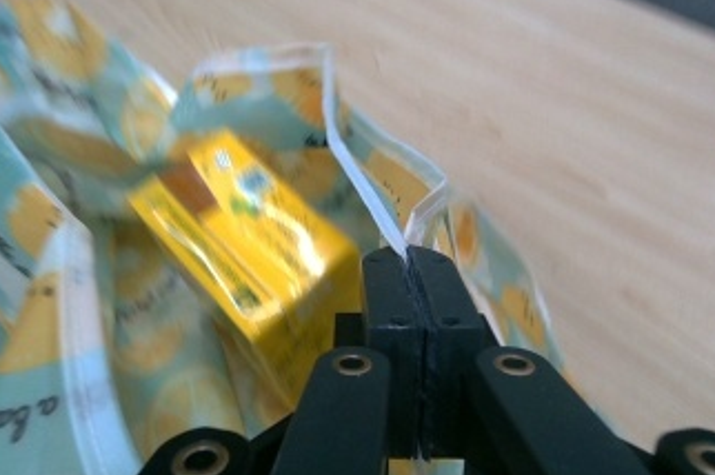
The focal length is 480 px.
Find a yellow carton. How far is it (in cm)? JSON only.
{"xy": [263, 251], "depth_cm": 12.5}
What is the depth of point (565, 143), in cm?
30.3
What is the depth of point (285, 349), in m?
0.13
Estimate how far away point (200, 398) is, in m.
0.21
